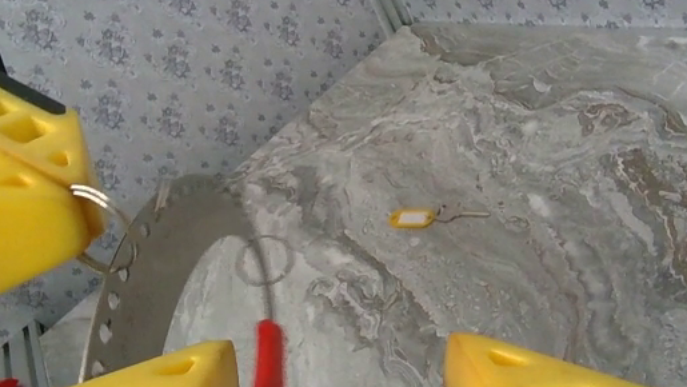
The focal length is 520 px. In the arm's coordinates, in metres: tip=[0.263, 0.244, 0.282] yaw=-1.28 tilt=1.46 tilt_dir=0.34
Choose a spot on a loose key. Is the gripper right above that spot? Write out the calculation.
Loose key: at (414, 219)
Where the gripper would land: below the image
Error right in the image ~ -0.034 m
Error up in the image ~ 0.338 m
Image right, in the arm's axes = (cos(yaw), sin(yaw)) = (cos(-1.28), sin(-1.28)) = (0.287, -0.958)
Image up, in the arm's axes = (-sin(yaw), cos(yaw)) = (0.958, 0.287)
Move = error right * image right + error up * image up = -0.034 * (0.287, -0.958) + 0.338 * (0.958, 0.287) = (0.314, 0.130) m
Goal = tip + move = (0.263, 0.244) + (0.314, 0.130) = (0.577, 0.374) m
Distance to move = sqrt(0.314**2 + 0.130**2) = 0.340 m
Lined up (within 0.02 m)? 0.340 >= 0.02, so no
